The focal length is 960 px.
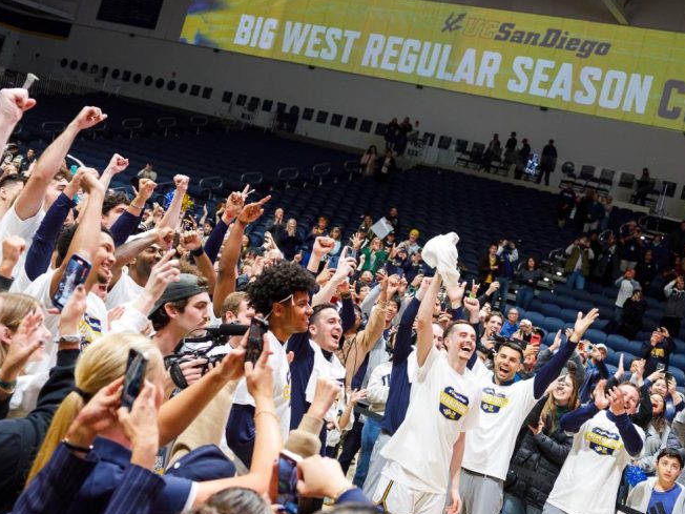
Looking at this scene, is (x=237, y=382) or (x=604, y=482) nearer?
(x=237, y=382)

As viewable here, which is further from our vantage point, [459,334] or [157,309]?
[459,334]

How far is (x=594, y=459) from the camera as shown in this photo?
572 cm

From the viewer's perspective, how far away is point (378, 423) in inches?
266

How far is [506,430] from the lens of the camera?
5.47 metres

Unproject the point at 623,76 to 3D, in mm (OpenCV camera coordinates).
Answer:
(5267, -3387, 17828)

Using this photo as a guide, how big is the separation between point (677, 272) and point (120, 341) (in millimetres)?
13236

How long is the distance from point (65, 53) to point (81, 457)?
30.3 m

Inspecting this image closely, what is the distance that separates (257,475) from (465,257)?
14.5m

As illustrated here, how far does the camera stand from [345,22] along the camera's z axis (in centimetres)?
2068

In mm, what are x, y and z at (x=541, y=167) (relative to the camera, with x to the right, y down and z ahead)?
(4458, -1999, 21368)

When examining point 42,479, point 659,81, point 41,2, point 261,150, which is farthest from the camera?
point 41,2

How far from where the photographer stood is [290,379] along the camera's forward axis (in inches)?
166

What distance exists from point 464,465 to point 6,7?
2832 centimetres

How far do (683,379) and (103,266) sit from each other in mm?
9553

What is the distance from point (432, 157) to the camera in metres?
23.2

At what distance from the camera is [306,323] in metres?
3.96

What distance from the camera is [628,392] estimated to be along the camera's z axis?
564 cm

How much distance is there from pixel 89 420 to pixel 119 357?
0.24m

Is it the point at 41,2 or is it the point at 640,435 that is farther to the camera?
the point at 41,2

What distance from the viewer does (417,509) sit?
15.9 ft

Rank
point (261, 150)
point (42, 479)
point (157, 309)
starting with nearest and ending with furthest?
1. point (42, 479)
2. point (157, 309)
3. point (261, 150)

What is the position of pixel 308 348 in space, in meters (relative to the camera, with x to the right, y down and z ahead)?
(-0.16, 0.42, 4.44)
